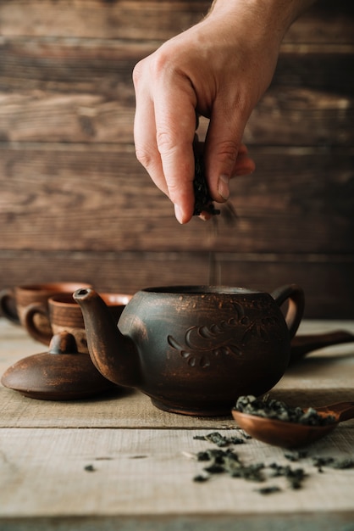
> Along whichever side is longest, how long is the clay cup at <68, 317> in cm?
9.9 centimeters
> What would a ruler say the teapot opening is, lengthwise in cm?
9.4 centimeters
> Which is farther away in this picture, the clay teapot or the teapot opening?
the teapot opening
